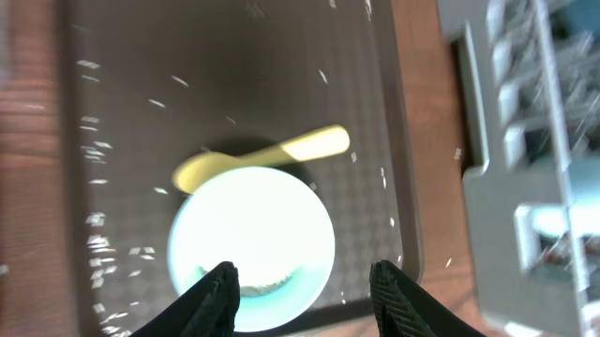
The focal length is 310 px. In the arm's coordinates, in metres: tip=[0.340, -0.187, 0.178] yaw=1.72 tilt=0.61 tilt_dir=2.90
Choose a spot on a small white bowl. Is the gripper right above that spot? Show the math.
Small white bowl: pixel (253, 221)
Going straight down, the gripper lands at: (247, 227)
Error right in the image ~ 0.005 m
Error up in the image ~ 0.005 m
Image right, in the arm's axes = (cos(yaw), sin(yaw)) = (cos(1.72), sin(1.72)) = (-0.149, 0.989)
Image up, in the arm's axes = (-sin(yaw), cos(yaw)) = (-0.989, -0.149)
Move = error right * image right + error up * image up = 0.005 * (-0.149, 0.989) + 0.005 * (-0.989, -0.149) = (-0.006, 0.004) m
New position = tip + move = (0.340, -0.187) + (-0.006, 0.004) = (0.334, -0.183) m
Distance to move = sqrt((-0.006)**2 + 0.004**2) = 0.007 m
Lined up (within 0.02 m)? 0.007 < 0.02, so yes
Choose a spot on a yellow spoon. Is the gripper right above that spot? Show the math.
Yellow spoon: pixel (323, 143)
Going straight down, the gripper lands at: (247, 227)
Error right in the image ~ 0.069 m
Error up in the image ~ 0.078 m
Image right, in the arm's axes = (cos(yaw), sin(yaw)) = (cos(1.72), sin(1.72)) = (-0.149, 0.989)
Image up, in the arm's axes = (-sin(yaw), cos(yaw)) = (-0.989, -0.149)
Move = error right * image right + error up * image up = 0.069 * (-0.149, 0.989) + 0.078 * (-0.989, -0.149) = (-0.087, 0.057) m
New position = tip + move = (0.340, -0.187) + (-0.087, 0.057) = (0.253, -0.130) m
Distance to move = sqrt((-0.087)**2 + 0.057**2) = 0.104 m
Lined up (within 0.02 m)? 0.104 >= 0.02, so no
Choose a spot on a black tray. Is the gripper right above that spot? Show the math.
Black tray: pixel (282, 65)
Going straight down, the gripper lands at: (247, 227)
Error right in the image ~ 0.028 m
Error up in the image ~ 0.152 m
Image right, in the arm's axes = (cos(yaw), sin(yaw)) = (cos(1.72), sin(1.72)) = (-0.149, 0.989)
Image up, in the arm's axes = (-sin(yaw), cos(yaw)) = (-0.989, -0.149)
Move = error right * image right + error up * image up = 0.028 * (-0.149, 0.989) + 0.152 * (-0.989, -0.149) = (-0.154, 0.005) m
New position = tip + move = (0.340, -0.187) + (-0.154, 0.005) = (0.186, -0.182) m
Distance to move = sqrt((-0.154)**2 + 0.005**2) = 0.154 m
Lined up (within 0.02 m)? 0.154 >= 0.02, so no
